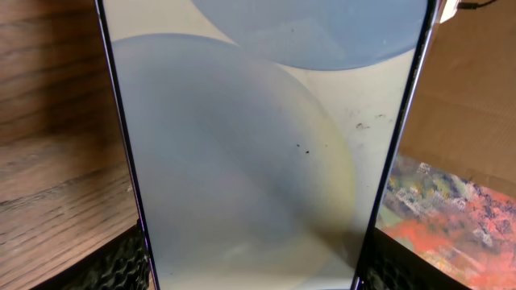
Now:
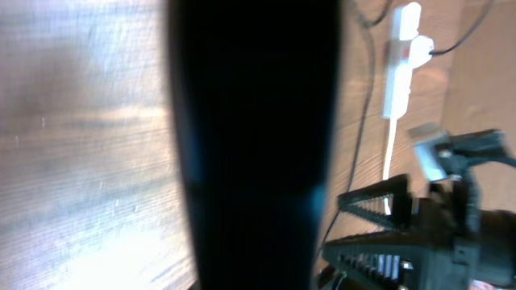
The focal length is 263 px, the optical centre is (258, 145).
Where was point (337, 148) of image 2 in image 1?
hidden
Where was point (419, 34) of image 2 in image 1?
out of view
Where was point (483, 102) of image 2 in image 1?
[469, 55]
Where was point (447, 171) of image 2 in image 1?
moved
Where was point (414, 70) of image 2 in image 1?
hidden
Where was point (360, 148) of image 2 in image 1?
hidden
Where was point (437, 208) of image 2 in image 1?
moved
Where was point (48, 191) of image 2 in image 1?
out of view
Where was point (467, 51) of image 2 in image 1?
out of view
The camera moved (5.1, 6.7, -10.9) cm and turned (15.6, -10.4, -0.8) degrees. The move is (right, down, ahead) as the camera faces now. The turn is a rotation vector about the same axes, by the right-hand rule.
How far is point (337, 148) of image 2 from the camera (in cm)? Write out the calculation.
Same point in image 1: hidden, so can't triangulate
Depth ≈ 44.9 cm
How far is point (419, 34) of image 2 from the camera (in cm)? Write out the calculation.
Same point in image 1: out of view, so can't triangulate
Depth ≈ 55.5 cm
